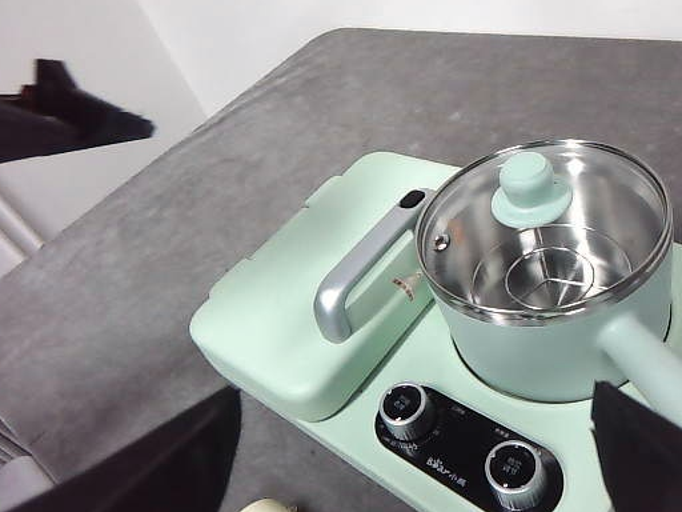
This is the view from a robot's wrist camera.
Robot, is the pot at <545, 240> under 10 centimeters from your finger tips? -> no
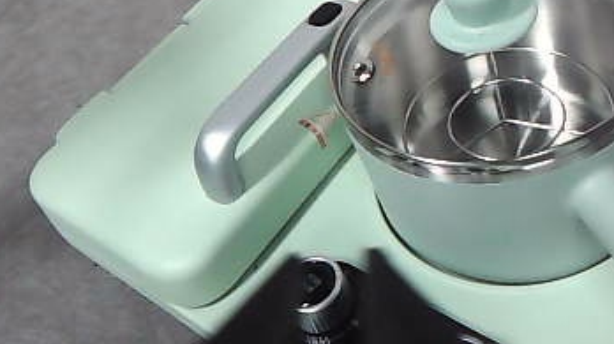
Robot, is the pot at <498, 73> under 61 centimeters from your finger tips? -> yes
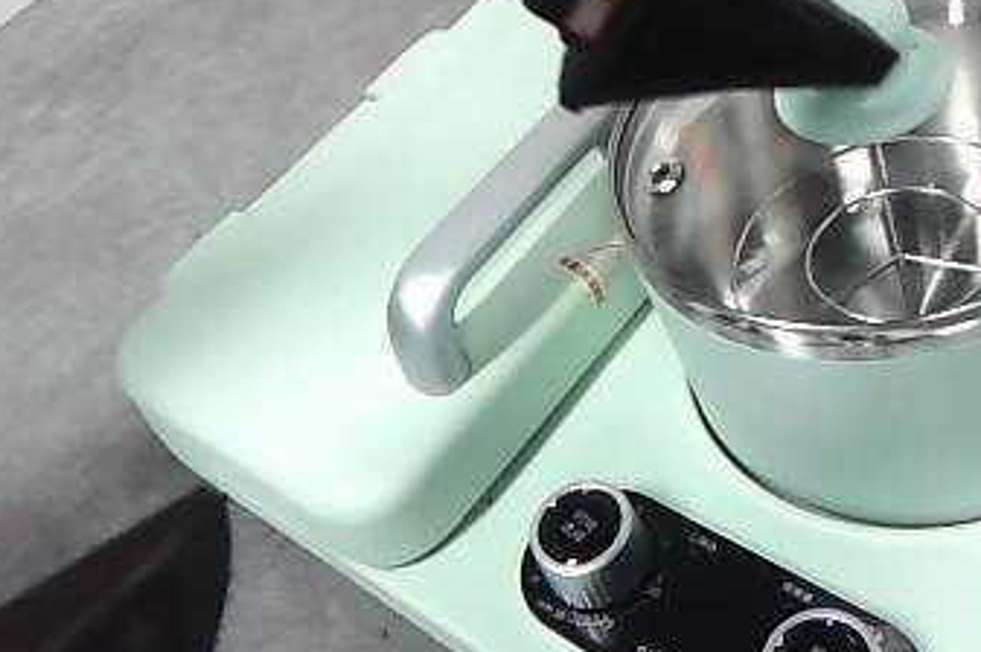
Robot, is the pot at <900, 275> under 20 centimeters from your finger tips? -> no
